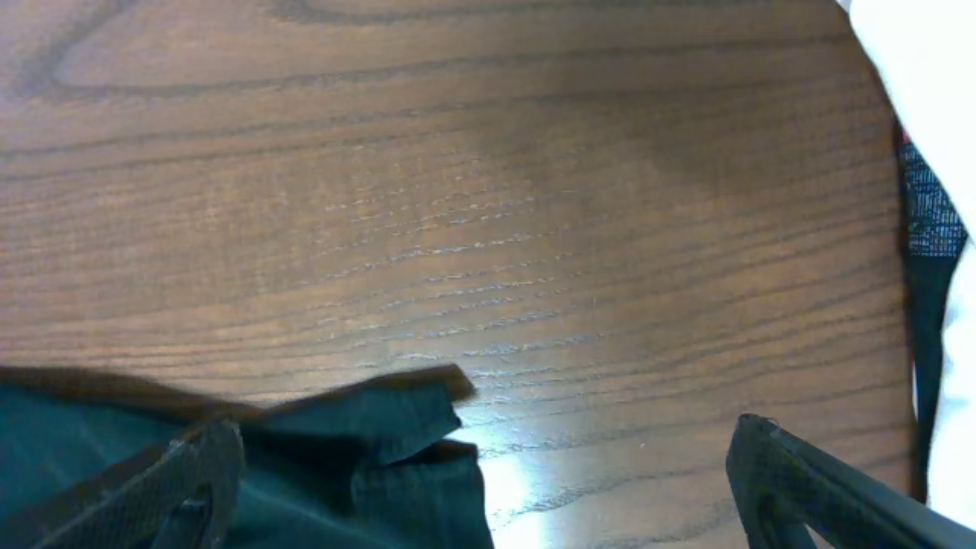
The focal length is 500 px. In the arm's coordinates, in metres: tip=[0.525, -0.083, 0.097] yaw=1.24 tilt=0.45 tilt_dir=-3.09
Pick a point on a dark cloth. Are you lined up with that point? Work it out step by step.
Dark cloth: at (357, 481)
Going straight down, the gripper lands at: (530, 356)
Offset right in the image ≈ -0.074 m
Offset up in the image ≈ -0.058 m
Image right, in the arm's axes = (cos(yaw), sin(yaw)) = (cos(1.24), sin(1.24)) = (0.325, 0.946)
Image up, in the arm's axes = (-sin(yaw), cos(yaw)) = (-0.946, 0.325)
Move = offset right × image right + offset up × image up = -0.074 × (0.325, 0.946) + (-0.058) × (-0.946, 0.325) = (0.031, -0.089) m
Goal = tip + move = (0.525, -0.083) + (0.031, -0.089) = (0.556, -0.172) m
Length of the move = √(0.031² + (-0.089)²) = 0.094 m
Lined up (within 0.02 m)? 0.094 ≥ 0.02, so no
